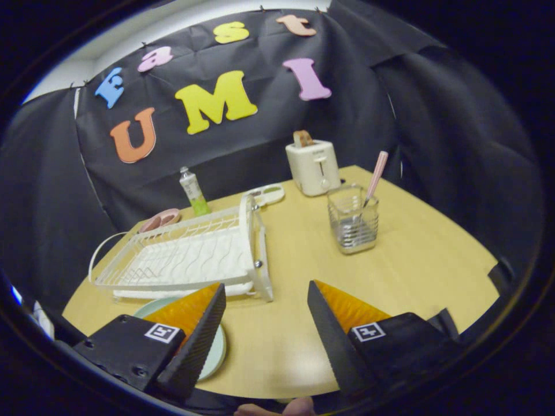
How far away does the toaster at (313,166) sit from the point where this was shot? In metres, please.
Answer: Approximately 0.518 metres
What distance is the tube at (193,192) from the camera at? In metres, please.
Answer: Approximately 0.603 metres
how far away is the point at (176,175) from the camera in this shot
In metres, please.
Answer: Approximately 0.813 metres
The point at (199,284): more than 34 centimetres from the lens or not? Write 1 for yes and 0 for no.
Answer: 0
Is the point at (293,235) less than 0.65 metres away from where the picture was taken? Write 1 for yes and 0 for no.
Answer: 1
